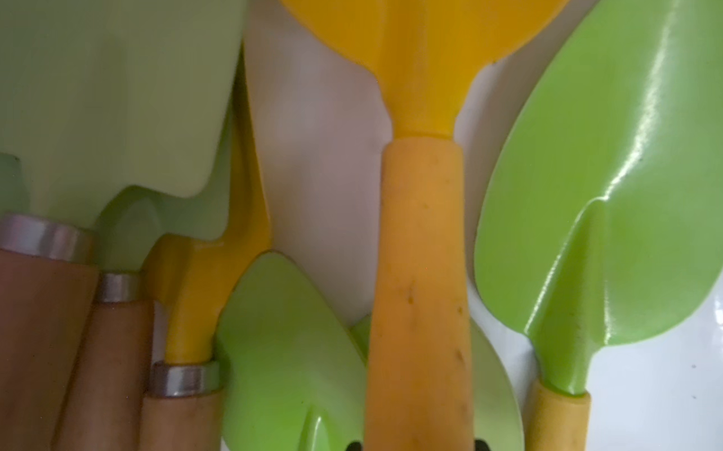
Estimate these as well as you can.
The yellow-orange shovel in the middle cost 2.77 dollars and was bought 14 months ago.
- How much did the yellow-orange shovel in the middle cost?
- 2.77 dollars
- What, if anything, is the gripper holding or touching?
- It appears to be at the orange handle of the yellow-orange shovel in the middle, with dark tips on either side of it.
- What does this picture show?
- It shows several green and yellow-orange hand shovels with wooden-looking handles lying on a pale, shiny surface.
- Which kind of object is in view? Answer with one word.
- Shovels
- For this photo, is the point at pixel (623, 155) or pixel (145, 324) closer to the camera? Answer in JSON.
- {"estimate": "point at pixel (623, 155)"}
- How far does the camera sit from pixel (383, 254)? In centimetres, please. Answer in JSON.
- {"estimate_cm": 7.5}
